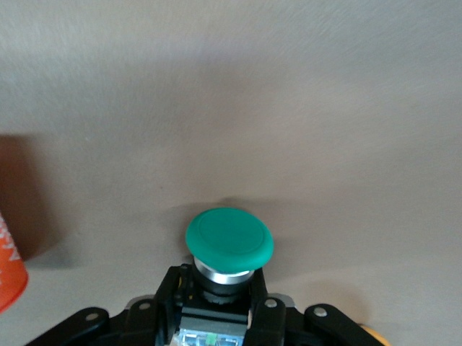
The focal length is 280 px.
> If the image is split into two equal columns numbered 0 and 1 from the left, which holds the orange cylinder at (13, 274), column 1 or column 0?
column 0
> So that the arms' paths don't cross, which object should the right-hand arm in the image handle, the green button at (227, 238) or the orange cylinder at (13, 274)?
the green button
